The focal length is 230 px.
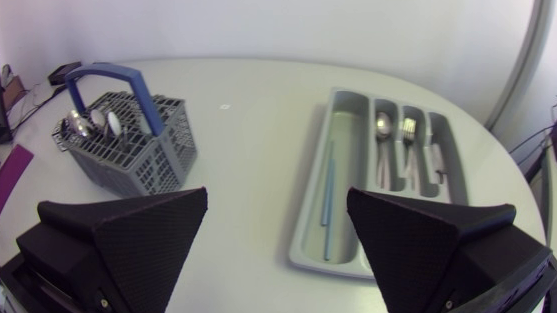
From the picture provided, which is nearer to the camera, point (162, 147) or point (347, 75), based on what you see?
point (162, 147)

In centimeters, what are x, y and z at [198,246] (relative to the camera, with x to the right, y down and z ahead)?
(-11.2, 12.9, 29.1)

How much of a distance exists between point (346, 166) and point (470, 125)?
0.445 meters

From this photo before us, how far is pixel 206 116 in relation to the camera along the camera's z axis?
0.482m

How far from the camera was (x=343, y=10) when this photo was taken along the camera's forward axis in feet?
1.742

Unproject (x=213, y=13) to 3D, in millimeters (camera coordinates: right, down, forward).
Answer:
(-206, -441, 586)

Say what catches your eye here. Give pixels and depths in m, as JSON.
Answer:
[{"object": "basket", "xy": [130, 147], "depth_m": 0.259}, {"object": "tray", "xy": [309, 237], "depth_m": 0.302}]

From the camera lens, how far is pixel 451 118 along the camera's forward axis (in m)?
0.492

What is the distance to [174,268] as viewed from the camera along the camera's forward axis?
0.231ft

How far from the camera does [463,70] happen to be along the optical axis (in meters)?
0.561

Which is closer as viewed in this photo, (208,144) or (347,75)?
(208,144)

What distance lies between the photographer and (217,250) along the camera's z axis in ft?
0.948

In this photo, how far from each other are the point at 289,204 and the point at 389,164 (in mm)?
198

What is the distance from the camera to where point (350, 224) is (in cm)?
31.4

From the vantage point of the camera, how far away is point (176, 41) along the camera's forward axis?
0.669 metres

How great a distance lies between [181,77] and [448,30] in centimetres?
85.4

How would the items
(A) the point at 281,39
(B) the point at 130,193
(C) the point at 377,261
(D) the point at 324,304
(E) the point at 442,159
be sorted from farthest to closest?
1. (A) the point at 281,39
2. (E) the point at 442,159
3. (B) the point at 130,193
4. (D) the point at 324,304
5. (C) the point at 377,261

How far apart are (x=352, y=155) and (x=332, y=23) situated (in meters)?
0.417
